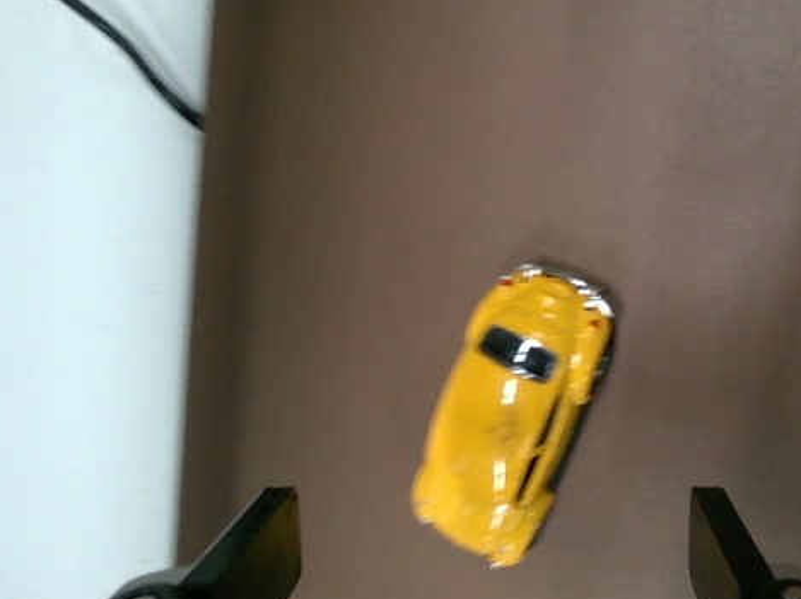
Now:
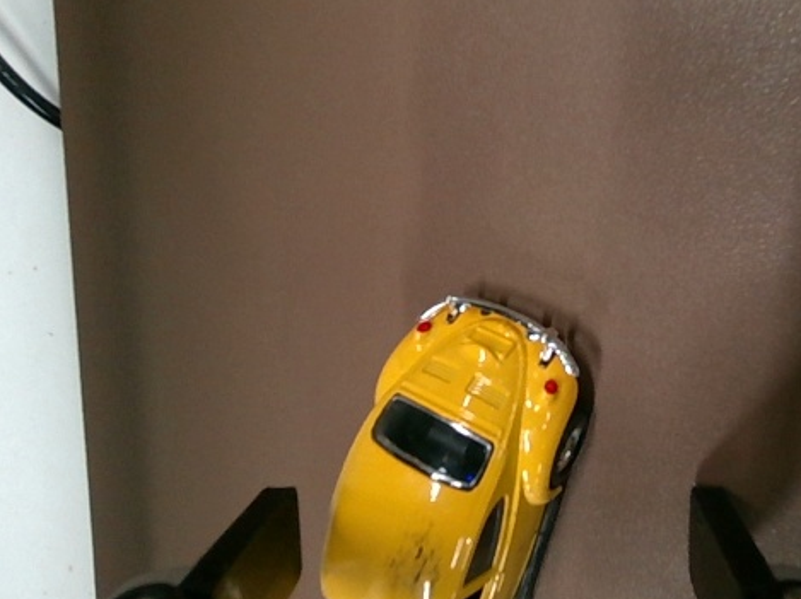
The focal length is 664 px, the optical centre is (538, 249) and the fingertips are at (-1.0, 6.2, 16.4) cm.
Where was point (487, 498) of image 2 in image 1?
[552, 392]
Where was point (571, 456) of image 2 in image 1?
[601, 374]
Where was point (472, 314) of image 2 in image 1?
[538, 276]
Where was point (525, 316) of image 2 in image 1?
[574, 279]
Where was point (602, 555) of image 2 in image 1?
[615, 446]
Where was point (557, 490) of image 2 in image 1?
[591, 397]
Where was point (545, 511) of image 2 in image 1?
[579, 412]
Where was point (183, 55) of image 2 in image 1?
[320, 84]
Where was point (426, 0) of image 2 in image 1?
[514, 49]
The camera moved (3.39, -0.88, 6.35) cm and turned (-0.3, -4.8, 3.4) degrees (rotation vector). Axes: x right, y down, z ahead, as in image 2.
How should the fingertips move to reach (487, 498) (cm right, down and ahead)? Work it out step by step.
Same point in image 1: (552, 392)
Lens distortion: small
Corrected for the turn = (552, 392) rotated by (0.3, 4.8, -3.4) degrees = (616, 386)
Disparity in x = 616 − 487 = 129 px
Pixels from centre = 616 − 538 = 78 px
Depth = (focal length × move right − pixels from centre × move ahead) ÷ disparity = (664 × 3.39 − 78 × 6.35) ÷ 129 = (2250.96 − 495.3) ÷ 129 = 1755.66 ÷ 129 = 13.6 cm
Right of the camera = (x − centre x) × depth ÷ focal length = (487 − 538) × 13.6 ÷ 664 = -1.0 cm
Down from the camera = (y − centre y) × depth ÷ focal length = (498 − 249) × 13.6 ÷ 664 = 5.1 cm
Offset = (right, down, depth) − fingertips = (-1.0, 5.1, 13.6) − (-1.0, 6.2, 16.4) = (0.0, -1.1, -2.8) cm
Between the fingers? maybe
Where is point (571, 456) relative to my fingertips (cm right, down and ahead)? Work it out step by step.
Same point in image 1: (601, 374)
Lens distortion: small
Corrected for the turn = (601, 374) rotated by (0.3, 4.8, -3.4) degrees = (665, 366)
Disparity in x = 665 − 571 = 94 px
Pixels from centre = 665 − 538 = 127 px
Depth = (focal length × move right − pixels from centre × move ahead) ÷ disparity = (664 × 3.39 − 127 × 6.35) ÷ 94 = (2250.96 − 806.45) ÷ 94 = 1444.51 ÷ 94 = 15.4 cm
Right of the camera = (x − centre x) × depth ÷ focal length = (571 − 538) × 15.4 ÷ 664 = 0.8 cm
Down from the camera = (y − centre y) × depth ÷ focal length = (456 − 249) × 15.4 ÷ 664 = 4.8 cm
Offset = (right, down, depth) − fingertips = (0.8, 4.8, 15.4) − (-1.0, 6.2, 16.4) = (1.8, -1.4, -1.0) cm
Between the fingers? maybe
